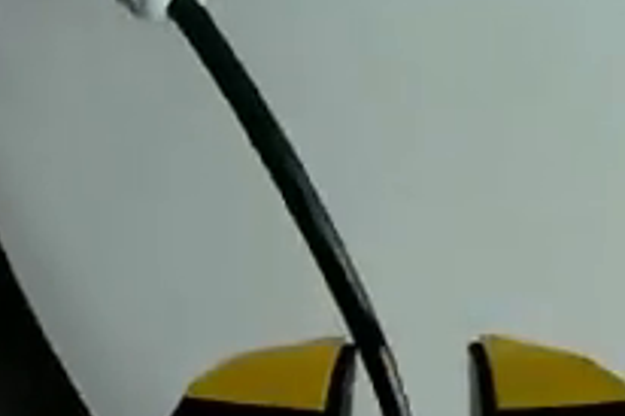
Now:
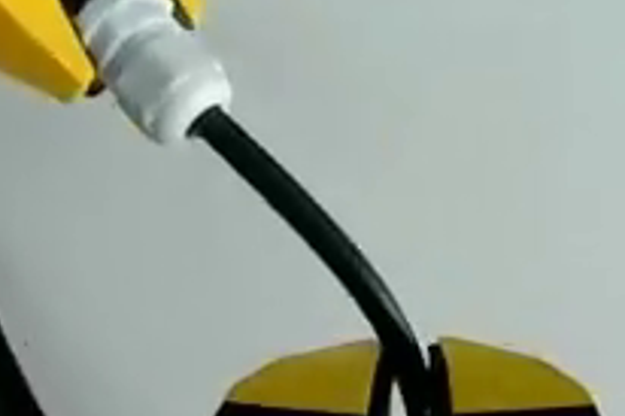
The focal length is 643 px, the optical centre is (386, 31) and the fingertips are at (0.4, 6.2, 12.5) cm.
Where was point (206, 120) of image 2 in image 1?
[183, 0]
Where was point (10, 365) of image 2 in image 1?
[19, 302]
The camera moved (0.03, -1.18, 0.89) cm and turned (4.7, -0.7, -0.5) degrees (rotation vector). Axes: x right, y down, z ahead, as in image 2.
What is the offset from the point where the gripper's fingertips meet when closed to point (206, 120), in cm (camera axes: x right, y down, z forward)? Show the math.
Match in image 1: (183, 0)
Lens distortion: small
Corrected for the turn = (183, 0) rotated by (-4.7, 0.7, 0.5) degrees = (192, 51)
Shift in y = 51 − 120 = -69 px
Pixels from centre = 51 − 31 = 20 px
Depth = (focal length × move down − pixels from centre × move ahead) / shift = (643 × (-1.18) − 20 × 0.89) / (-69) = (-758.74 − 17.8) / (-69) = -776.54 / (-69) = 11.3 cm
Right of the camera = (x − centre x) × depth / focal length = (206 − 386) × 11.3 / 643 = -3.2 cm
Down from the camera = (y − centre y) × depth / focal length = (120 − 31) × 11.3 / 643 = 1.6 cm
From the fingertips = (right, down, depth) − fingertips = (-3.2, 1.6, 11.3) − (0.4, 6.2, 12.5) = (-3.6, -4.6, -1.2) cm
Would closing now pinch that exact spot? no
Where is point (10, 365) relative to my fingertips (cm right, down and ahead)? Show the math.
Match in image 1: (19, 302)
Lens distortion: too large to triangulate
Estimated depth ≈ 24.5 cm
Right of the camera ≈ -18.5 cm
Down from the camera ≈ 16.4 cm
From the fingertips = (right, down, depth) − fingertips = (-18.5, 16.4, 24.5) − (0.4, 6.2, 12.5) = (-18.9, 10.2, 12.0) cm
Would closing now pinch that exact spot? no
